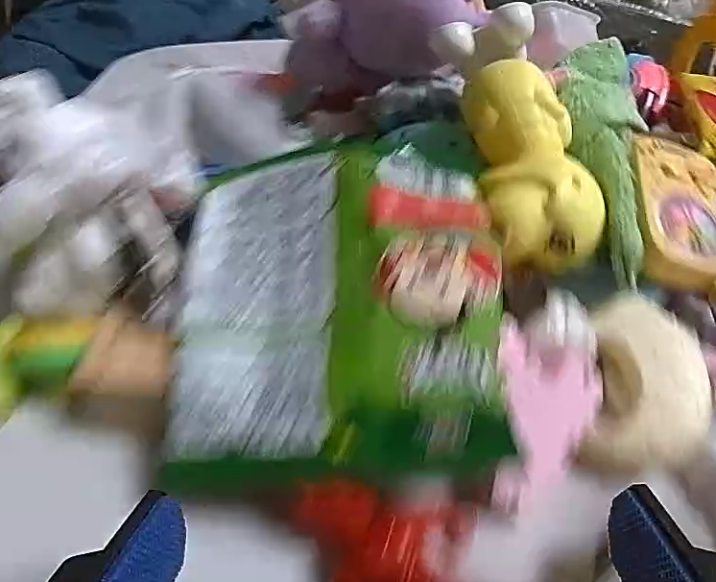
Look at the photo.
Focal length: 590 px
* **the spot at pixel <216, 374> camera distance (millimetres):** 176
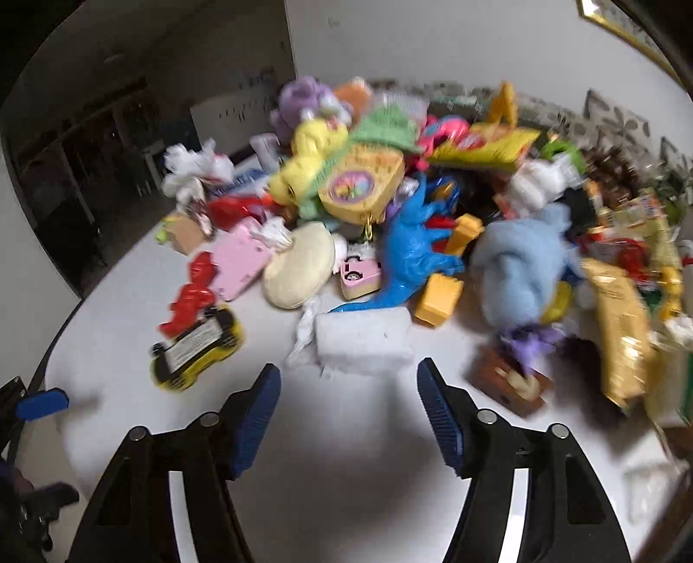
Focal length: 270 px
* **the spot at pixel <262, 131> camera distance (millimetres):** 2583
